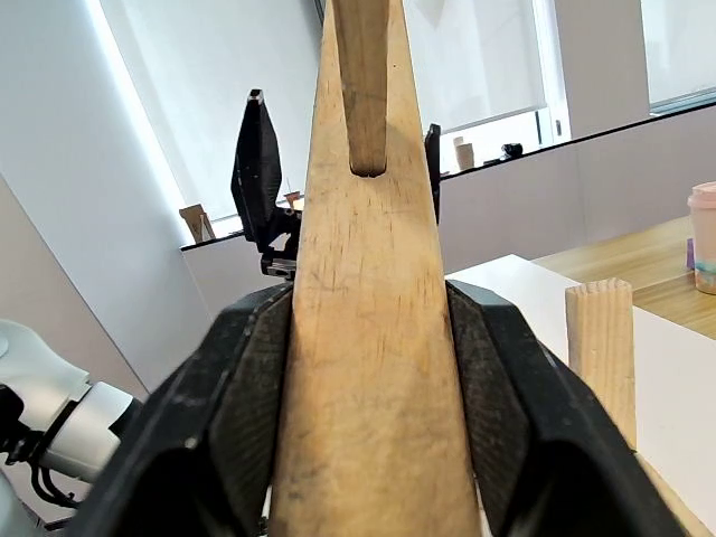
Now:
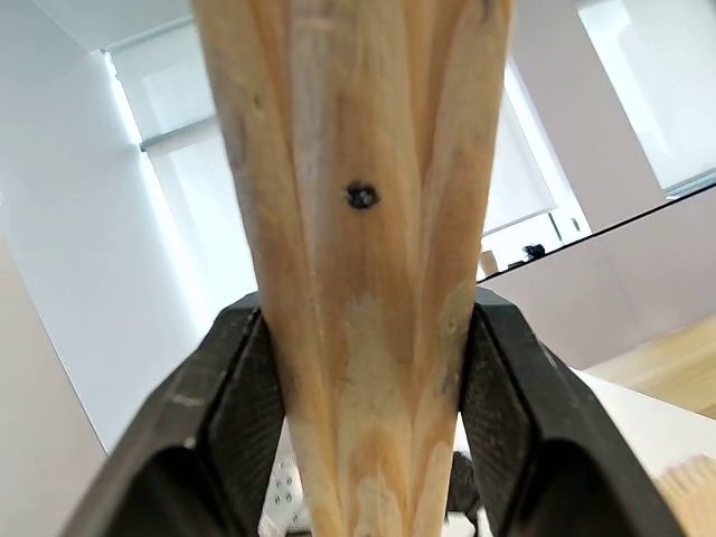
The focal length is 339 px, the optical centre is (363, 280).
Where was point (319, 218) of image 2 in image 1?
moved
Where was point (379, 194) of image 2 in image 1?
moved
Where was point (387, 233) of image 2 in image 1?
moved
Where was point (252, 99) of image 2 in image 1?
moved
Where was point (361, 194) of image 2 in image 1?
moved
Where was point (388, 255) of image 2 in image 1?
moved
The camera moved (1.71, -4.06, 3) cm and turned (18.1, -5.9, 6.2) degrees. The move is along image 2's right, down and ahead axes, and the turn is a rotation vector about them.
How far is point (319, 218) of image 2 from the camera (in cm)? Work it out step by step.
In image 1: it moved, so can't triangulate
Depth by eye ≈ 6.1 cm
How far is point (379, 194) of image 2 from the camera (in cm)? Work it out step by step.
In image 1: it moved, so can't triangulate
Depth by eye ≈ 5.9 cm
